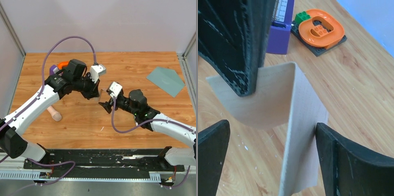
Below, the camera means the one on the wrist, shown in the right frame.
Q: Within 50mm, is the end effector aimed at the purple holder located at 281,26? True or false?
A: False.
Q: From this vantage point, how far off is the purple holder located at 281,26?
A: 409mm.
